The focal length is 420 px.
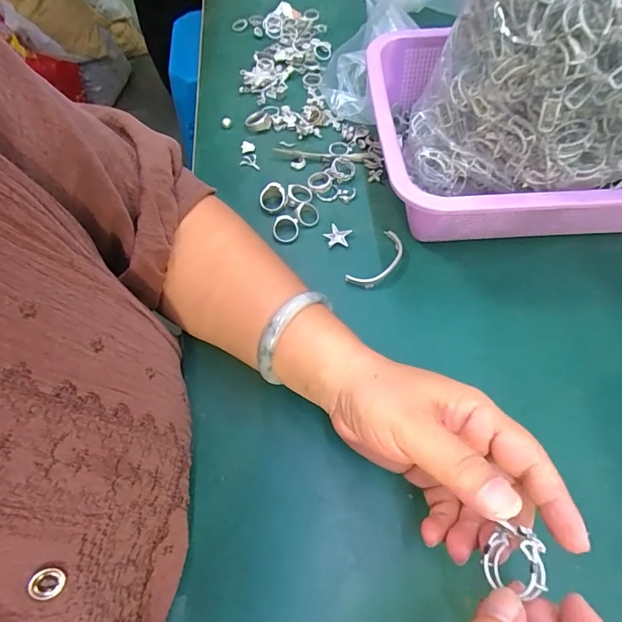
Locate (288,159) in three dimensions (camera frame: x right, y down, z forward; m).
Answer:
(-0.023, -0.152, 0.418)

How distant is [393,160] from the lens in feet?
1.006

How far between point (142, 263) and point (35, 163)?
0.078 meters

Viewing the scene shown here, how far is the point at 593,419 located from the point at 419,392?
0.171 meters

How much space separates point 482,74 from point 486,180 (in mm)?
75

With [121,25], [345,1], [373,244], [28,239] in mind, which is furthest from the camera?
[121,25]

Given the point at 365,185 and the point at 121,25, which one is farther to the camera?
the point at 121,25

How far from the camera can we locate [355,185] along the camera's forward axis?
406mm

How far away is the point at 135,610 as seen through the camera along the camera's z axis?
0.201 m

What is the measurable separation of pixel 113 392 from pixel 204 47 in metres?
0.492

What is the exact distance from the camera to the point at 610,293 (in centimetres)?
34.6

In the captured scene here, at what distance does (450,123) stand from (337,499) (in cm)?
28.6

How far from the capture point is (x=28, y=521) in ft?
0.531

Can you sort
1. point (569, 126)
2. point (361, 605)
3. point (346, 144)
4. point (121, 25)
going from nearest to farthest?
point (361, 605)
point (569, 126)
point (346, 144)
point (121, 25)

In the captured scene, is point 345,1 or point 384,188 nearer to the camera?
point 384,188

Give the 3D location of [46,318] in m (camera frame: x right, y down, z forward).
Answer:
(-0.112, 0.003, 0.176)

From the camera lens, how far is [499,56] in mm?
247

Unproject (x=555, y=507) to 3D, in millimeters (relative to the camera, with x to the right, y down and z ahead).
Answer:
(111, 89, 189)

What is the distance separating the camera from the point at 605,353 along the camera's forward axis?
1.048ft

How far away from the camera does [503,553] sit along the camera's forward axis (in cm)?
19.7

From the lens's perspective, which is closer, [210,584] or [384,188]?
[210,584]

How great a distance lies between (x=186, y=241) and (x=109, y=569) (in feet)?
0.611

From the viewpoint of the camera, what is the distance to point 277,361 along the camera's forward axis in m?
0.259
